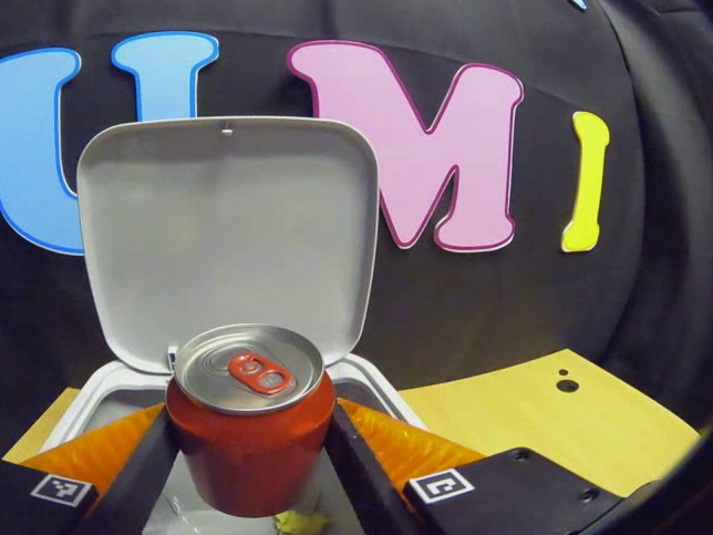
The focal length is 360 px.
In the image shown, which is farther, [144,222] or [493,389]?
[493,389]

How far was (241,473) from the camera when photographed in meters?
0.102

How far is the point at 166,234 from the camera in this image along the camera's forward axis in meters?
0.197

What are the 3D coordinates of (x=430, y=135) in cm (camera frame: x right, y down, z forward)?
(10.9, -19.3, 44.1)

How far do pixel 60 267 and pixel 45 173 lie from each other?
0.146 metres

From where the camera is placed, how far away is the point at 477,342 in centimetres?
63.8

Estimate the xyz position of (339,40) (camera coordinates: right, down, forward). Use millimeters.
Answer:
(2, -318, 360)

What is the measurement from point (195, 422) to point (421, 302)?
0.480 metres

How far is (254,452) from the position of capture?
96mm

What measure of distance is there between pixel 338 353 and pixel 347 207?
0.417ft

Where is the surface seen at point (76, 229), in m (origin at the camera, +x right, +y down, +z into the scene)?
(-0.333, -0.047, 0.326)

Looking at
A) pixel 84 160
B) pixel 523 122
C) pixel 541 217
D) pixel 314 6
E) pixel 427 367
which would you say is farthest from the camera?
pixel 427 367

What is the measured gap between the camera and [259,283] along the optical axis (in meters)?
0.231

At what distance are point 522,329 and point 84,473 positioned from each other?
73.5 cm

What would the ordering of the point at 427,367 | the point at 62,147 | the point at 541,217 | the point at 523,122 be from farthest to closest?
1. the point at 427,367
2. the point at 541,217
3. the point at 523,122
4. the point at 62,147

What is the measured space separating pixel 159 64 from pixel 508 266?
615mm

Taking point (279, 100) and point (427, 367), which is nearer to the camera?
point (279, 100)

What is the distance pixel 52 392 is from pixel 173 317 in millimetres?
500

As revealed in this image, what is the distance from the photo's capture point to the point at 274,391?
10.2cm

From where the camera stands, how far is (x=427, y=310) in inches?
22.17

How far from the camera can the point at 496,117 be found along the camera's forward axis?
45.9 centimetres

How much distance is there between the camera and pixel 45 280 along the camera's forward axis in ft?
1.112
